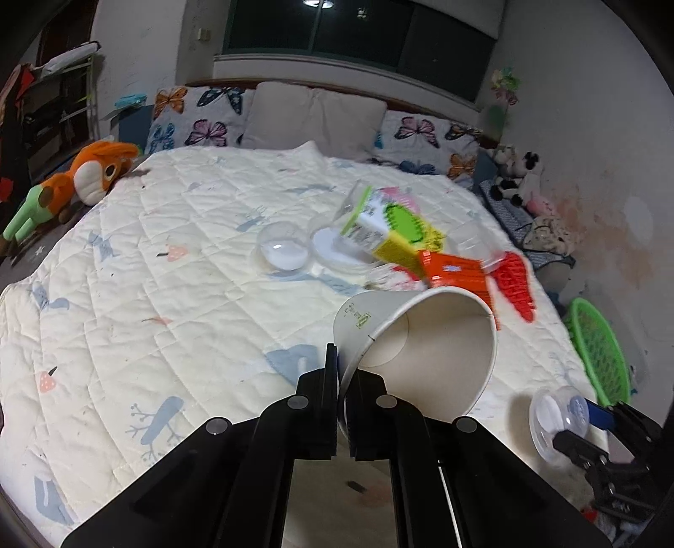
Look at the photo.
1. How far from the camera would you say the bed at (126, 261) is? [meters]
0.225
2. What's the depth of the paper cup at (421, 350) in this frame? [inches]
5.3
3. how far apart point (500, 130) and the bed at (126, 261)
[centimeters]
204.9
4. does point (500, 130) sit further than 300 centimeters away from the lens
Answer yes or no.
No
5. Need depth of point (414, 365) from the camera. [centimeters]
13.5
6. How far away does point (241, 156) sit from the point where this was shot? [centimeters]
45.8
